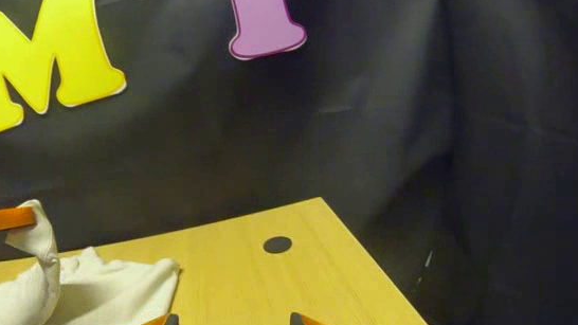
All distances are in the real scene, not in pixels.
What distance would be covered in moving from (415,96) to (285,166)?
35.3 centimetres

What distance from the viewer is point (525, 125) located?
0.534 m

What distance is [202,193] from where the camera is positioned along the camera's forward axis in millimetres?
706

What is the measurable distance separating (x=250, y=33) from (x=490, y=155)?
57.2 cm

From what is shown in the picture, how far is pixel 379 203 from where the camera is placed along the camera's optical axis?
817 millimetres

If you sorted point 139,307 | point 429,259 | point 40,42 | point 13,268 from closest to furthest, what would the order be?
point 139,307, point 40,42, point 13,268, point 429,259

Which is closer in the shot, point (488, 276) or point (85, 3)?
point (85, 3)

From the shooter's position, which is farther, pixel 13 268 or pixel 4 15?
pixel 13 268

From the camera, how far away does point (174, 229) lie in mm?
719

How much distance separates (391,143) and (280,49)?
13.65 inches

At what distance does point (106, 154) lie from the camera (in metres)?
0.619

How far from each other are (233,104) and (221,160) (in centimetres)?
13.4

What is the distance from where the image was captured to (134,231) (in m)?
0.694

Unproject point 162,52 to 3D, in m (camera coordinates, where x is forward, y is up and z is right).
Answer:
(0.586, 0.243, -0.233)

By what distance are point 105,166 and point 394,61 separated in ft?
2.212

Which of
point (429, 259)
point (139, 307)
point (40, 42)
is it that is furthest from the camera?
point (429, 259)

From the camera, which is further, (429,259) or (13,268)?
(429,259)

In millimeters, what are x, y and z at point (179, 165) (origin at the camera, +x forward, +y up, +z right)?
(671, -6, -223)

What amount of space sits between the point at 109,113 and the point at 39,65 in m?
0.198

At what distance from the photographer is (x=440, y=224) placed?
861 mm

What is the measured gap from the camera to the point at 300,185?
757mm

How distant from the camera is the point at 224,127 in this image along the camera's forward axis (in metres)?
0.670

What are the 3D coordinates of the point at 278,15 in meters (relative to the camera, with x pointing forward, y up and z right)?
(0.623, 0.333, -0.010)
